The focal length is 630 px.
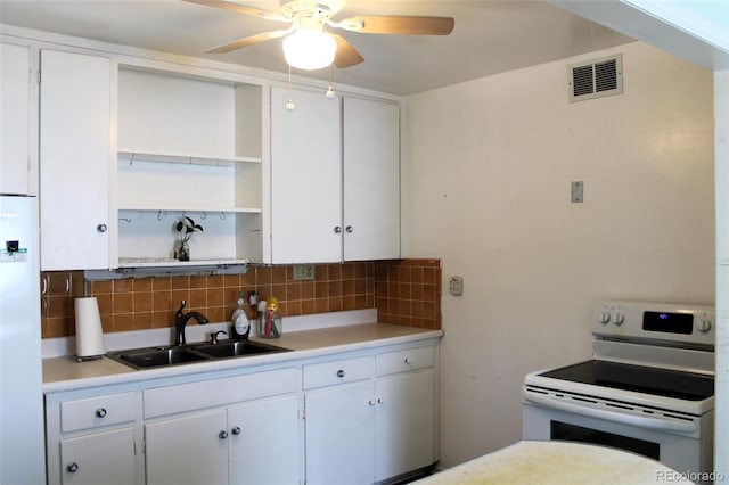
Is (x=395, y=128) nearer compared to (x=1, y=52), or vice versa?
(x=1, y=52)

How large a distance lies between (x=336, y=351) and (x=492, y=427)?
0.93m

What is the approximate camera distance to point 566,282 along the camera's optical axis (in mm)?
3002

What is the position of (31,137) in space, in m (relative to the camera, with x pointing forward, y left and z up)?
(2.54, 1.34, 0.42)

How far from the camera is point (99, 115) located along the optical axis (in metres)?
2.69

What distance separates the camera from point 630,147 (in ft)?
9.09

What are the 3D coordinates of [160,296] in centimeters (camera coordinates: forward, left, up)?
(315, 102, -27)

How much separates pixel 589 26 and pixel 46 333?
2.66 m

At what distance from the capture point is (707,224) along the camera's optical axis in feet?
8.30

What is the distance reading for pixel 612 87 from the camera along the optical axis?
2822mm

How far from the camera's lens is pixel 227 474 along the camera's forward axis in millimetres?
2748

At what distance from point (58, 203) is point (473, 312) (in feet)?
6.86

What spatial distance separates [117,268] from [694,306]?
2.43 meters

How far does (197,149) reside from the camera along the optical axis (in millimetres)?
3250

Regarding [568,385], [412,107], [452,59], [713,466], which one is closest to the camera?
[713,466]

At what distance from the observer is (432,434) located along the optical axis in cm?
356

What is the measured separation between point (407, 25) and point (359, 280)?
7.02 feet

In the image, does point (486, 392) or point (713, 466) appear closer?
point (713, 466)

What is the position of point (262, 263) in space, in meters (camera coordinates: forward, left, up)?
(3.22, 0.52, -0.11)

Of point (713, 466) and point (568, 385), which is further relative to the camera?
point (568, 385)

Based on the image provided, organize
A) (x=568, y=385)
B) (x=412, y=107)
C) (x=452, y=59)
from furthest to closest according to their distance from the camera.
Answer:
(x=412, y=107) → (x=452, y=59) → (x=568, y=385)

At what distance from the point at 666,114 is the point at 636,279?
2.34 ft

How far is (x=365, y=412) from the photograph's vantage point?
3.27 metres
